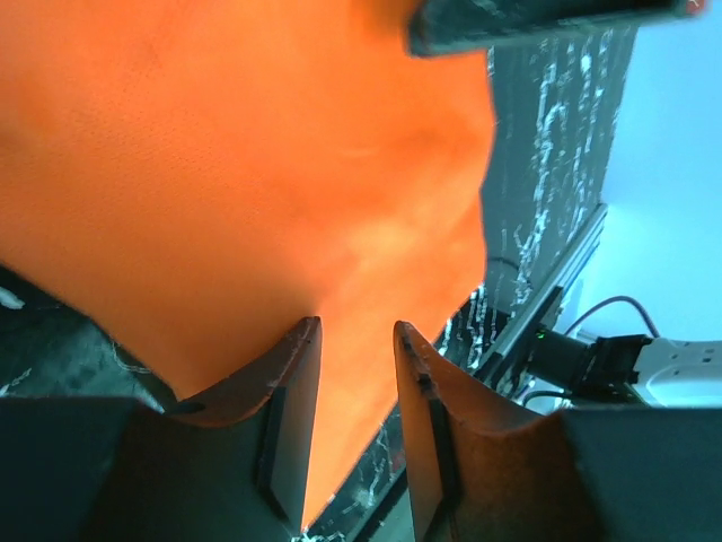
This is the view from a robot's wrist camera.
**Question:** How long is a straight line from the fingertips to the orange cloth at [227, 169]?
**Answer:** 66 mm

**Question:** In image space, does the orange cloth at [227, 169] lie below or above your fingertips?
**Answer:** above

